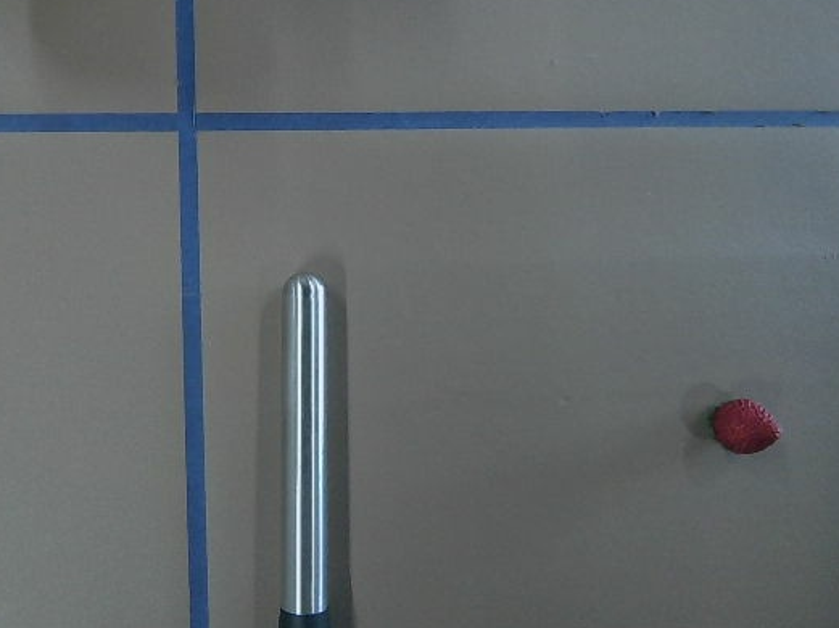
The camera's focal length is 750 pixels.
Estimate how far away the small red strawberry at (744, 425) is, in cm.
41.7
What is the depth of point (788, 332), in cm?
43.6
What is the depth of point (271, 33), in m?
0.409
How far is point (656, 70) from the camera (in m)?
0.432
